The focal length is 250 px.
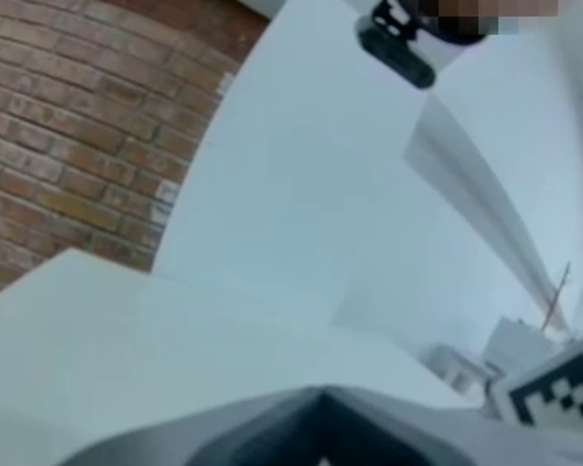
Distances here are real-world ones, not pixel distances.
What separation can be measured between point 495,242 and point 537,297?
4.312ft

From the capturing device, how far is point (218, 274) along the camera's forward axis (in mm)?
476

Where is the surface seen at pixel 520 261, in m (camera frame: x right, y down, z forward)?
(1.553, 0.152, 1.300)

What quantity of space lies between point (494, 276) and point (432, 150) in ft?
3.051

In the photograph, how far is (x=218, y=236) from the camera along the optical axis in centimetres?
46.7

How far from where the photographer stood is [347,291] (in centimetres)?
81.7

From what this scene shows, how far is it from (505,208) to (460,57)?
714 millimetres

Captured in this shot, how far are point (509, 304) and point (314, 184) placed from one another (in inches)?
71.75

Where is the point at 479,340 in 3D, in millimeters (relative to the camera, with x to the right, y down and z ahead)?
(1223, 687, 1276)

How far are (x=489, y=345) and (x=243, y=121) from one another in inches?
52.22

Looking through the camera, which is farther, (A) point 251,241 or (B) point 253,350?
(A) point 251,241

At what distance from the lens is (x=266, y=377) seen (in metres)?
0.290

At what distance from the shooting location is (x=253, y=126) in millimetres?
457

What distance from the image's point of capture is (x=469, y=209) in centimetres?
98.3

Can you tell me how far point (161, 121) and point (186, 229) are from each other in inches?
12.29

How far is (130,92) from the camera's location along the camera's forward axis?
20.61 inches

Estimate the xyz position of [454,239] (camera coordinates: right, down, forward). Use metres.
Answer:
(0.719, 0.016, 0.979)

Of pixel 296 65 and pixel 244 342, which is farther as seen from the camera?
pixel 296 65

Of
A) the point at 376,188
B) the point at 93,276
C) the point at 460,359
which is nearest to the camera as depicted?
the point at 93,276

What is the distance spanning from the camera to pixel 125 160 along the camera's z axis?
549 mm

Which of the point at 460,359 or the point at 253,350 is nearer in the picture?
the point at 253,350

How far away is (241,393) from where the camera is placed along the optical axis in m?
0.241

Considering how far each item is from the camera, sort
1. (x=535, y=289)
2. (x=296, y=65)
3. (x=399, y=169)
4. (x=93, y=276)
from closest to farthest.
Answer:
(x=93, y=276)
(x=296, y=65)
(x=399, y=169)
(x=535, y=289)
